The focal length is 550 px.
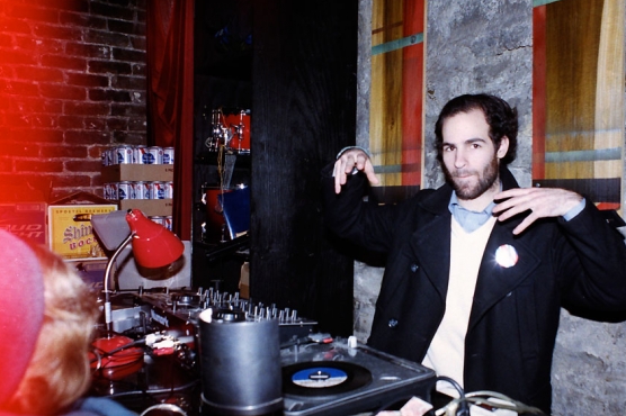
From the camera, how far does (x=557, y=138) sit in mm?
2087

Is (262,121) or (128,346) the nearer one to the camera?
(128,346)

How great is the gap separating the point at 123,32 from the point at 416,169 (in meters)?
2.62

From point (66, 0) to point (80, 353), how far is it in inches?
150

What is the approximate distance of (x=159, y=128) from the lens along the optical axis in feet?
12.6

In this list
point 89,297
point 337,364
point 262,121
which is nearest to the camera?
point 89,297

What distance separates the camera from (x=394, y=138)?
2.77m

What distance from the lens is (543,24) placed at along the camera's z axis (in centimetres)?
214

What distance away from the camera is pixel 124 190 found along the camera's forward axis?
3.46m

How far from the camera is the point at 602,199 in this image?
77.1 inches

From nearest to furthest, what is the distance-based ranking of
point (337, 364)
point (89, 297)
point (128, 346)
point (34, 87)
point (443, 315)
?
1. point (89, 297)
2. point (337, 364)
3. point (128, 346)
4. point (443, 315)
5. point (34, 87)

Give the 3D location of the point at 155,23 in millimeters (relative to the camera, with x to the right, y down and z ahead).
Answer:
(-1110, -1308, 3866)

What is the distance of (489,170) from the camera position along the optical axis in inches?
81.8

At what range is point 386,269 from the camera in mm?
2313

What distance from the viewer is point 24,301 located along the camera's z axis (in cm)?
57

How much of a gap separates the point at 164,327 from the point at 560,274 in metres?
1.37

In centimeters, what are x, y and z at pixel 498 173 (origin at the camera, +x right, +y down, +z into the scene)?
(72, -13, 212)

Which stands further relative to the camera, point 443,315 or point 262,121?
point 262,121

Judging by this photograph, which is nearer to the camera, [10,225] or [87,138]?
[10,225]

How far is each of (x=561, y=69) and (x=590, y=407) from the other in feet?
4.18

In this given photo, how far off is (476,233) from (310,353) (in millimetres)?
1022

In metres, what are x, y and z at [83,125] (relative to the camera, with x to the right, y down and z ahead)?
(-1.64, -0.59, 3.90)

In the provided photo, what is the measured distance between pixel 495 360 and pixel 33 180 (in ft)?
10.6
